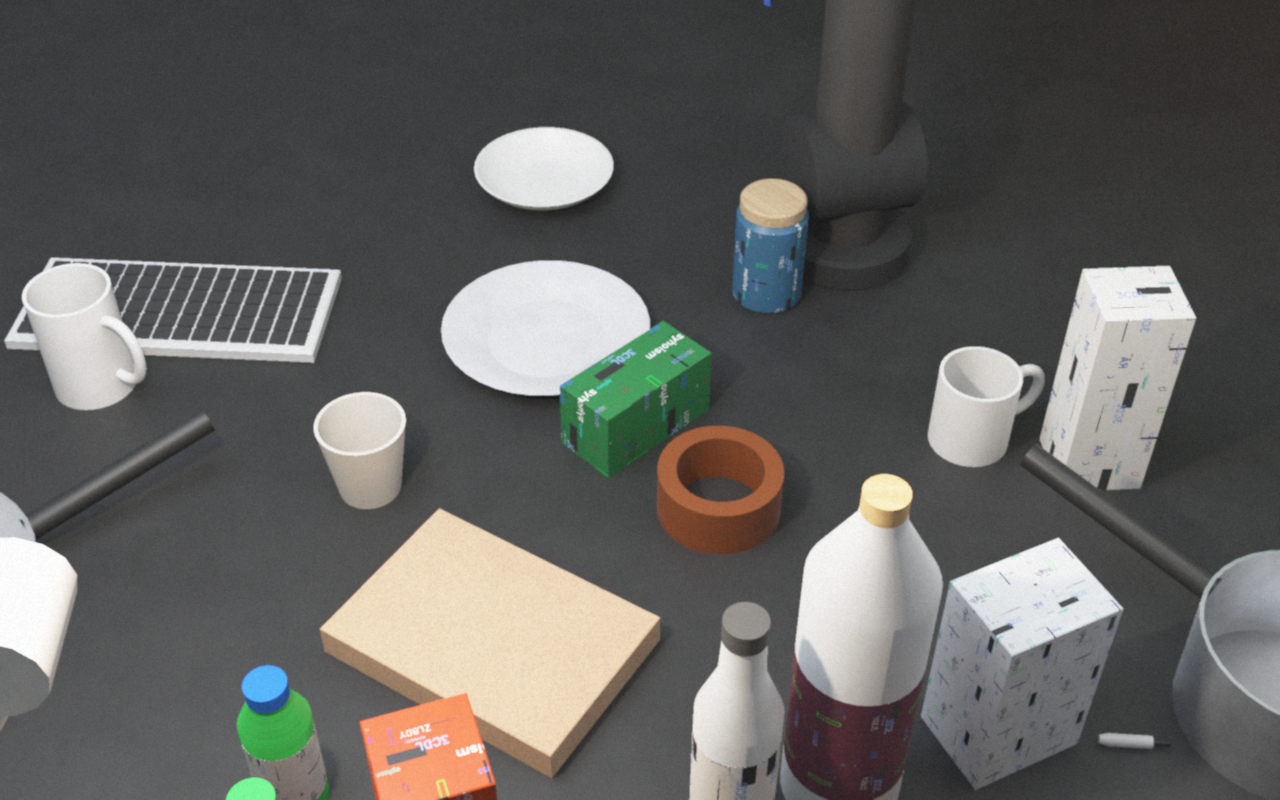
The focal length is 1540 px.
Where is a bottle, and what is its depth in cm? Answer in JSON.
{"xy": [738, 715], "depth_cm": 99.0}
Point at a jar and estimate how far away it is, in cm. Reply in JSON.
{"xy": [770, 246], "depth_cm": 147.3}
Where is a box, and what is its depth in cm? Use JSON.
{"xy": [494, 638], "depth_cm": 120.0}
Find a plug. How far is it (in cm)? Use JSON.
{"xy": [1130, 741], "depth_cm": 115.8}
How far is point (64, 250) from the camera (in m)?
1.608
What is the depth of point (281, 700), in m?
1.038
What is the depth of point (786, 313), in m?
1.538
